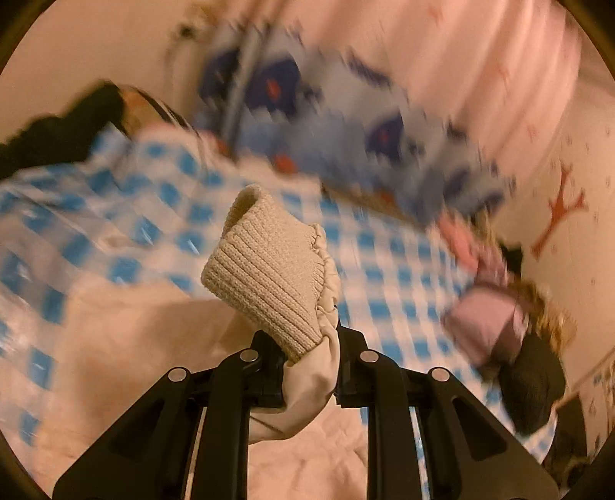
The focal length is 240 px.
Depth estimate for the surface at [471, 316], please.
About 22 in
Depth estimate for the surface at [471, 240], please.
About 36 in
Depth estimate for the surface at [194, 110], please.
About 26 in
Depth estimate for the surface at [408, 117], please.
About 29 in
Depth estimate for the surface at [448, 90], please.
About 25 in
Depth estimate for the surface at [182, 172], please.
About 19 in
